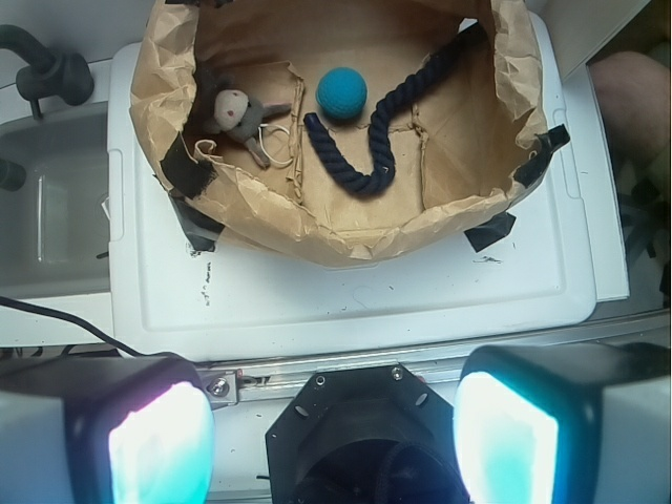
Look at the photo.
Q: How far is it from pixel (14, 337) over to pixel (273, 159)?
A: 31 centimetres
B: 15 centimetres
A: A
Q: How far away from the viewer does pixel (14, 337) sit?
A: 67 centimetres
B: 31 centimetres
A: B
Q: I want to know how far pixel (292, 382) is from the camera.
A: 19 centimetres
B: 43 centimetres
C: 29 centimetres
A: C
